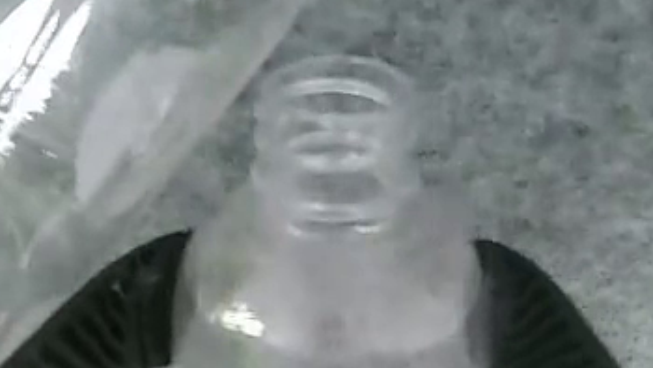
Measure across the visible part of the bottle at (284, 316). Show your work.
Real size ≈ 4.2 cm
Opposite edges: (176, 316), (482, 316)
Size in pixels = 482 - 176 = 306 px
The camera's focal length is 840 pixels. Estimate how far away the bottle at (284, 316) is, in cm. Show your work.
Distance = focal length · real size / size in pixels = 840 · 4.2 / 306 = 11.5 cm
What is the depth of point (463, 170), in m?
0.126
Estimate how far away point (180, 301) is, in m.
0.116
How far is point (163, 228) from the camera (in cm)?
13.3
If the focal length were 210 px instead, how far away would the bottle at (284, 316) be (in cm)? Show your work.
Distance = focal length · real size / size in pixels = 210 · 4.2 / 306 = 2.9 cm
